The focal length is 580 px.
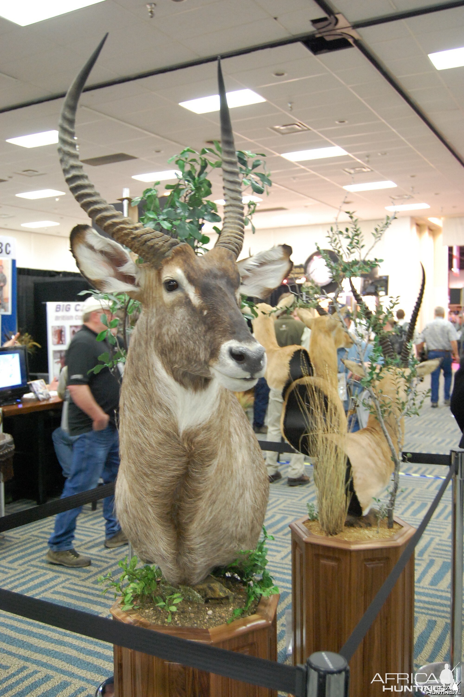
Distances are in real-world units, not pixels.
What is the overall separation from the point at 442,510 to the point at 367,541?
304 centimetres

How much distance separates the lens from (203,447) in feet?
5.01

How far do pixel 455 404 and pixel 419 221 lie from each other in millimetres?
15222

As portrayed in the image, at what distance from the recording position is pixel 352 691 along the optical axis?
2.11m

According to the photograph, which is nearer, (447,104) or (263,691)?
(263,691)

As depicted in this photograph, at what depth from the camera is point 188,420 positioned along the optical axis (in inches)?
58.8

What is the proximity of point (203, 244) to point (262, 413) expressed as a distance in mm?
5999

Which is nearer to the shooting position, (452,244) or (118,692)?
(118,692)

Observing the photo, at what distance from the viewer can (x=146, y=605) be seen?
1705 millimetres

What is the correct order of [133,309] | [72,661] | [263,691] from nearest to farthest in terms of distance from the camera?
1. [263,691]
2. [133,309]
3. [72,661]

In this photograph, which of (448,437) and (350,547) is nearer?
(350,547)

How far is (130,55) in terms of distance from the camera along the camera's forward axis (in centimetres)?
612

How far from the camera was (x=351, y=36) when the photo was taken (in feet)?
19.2

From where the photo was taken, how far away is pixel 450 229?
657 inches

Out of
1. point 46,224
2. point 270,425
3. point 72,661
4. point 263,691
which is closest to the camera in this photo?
point 263,691

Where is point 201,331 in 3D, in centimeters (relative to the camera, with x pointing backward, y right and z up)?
(-143, -8, 4)

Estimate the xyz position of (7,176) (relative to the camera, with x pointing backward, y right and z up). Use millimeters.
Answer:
(-11156, -4292, 3288)

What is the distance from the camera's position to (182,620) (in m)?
1.62

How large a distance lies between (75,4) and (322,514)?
4.87 metres

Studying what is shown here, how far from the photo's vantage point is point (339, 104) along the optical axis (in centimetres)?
771

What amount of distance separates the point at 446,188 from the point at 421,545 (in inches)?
421

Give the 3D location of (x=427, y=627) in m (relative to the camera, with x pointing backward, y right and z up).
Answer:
(-3.08, 1.03, -1.48)

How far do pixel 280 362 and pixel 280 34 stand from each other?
13.7ft
